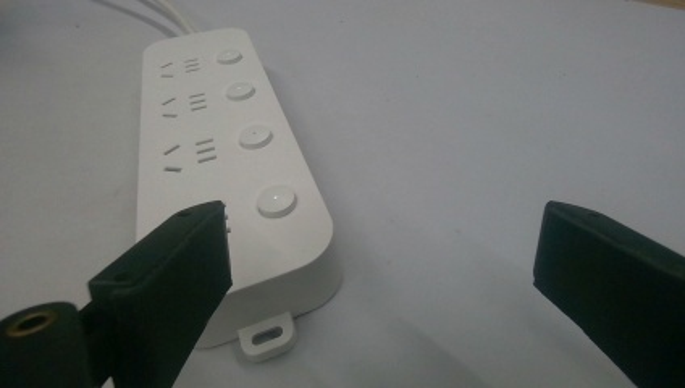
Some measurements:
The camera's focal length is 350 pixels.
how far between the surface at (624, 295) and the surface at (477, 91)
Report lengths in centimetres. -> 19.5 cm
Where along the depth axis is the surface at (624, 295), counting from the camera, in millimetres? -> 68 mm
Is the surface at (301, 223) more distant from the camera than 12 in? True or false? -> False
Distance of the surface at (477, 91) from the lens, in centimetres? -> 23.7 cm
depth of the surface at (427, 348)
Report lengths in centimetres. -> 12.5 cm
